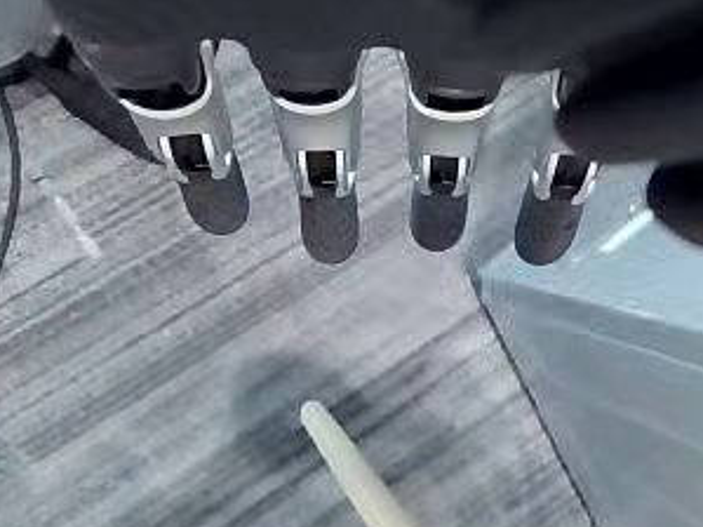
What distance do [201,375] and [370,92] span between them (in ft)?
0.957

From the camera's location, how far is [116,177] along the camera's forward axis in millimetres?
609

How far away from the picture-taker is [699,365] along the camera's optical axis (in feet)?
1.327

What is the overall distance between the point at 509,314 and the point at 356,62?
556mm

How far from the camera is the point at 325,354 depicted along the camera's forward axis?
67.6cm

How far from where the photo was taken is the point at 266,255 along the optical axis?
25.53 inches

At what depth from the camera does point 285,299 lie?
0.659 metres

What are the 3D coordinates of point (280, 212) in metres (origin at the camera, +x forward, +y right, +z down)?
(0.645, -0.060, -0.043)

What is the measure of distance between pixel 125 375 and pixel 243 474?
0.459ft

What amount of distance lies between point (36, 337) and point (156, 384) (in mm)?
98

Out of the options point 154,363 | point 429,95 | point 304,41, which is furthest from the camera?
point 154,363

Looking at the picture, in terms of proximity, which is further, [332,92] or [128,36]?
[332,92]

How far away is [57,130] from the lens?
0.595m

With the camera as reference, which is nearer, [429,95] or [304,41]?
[304,41]

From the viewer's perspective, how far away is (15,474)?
2.059 ft

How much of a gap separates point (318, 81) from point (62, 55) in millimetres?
484

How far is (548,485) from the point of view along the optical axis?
2.491 feet

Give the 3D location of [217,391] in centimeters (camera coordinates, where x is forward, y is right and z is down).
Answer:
(65.5, -11.8, 11.6)

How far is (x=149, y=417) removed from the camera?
25.35 inches

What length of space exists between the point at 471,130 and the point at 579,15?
8.3 centimetres

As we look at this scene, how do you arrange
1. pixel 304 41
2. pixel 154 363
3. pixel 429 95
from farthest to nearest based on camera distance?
1. pixel 154 363
2. pixel 429 95
3. pixel 304 41

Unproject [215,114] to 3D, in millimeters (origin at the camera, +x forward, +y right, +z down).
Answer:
(145, -25, -28)
